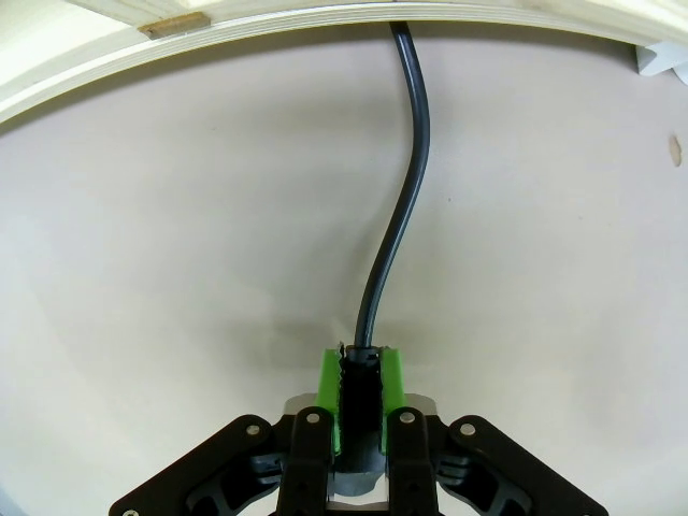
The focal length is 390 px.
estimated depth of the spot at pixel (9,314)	0.20 m
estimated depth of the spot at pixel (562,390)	0.18 m
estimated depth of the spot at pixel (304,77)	0.15 m
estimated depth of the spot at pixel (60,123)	0.16 m
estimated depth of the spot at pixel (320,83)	0.15 m
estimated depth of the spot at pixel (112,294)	0.18 m
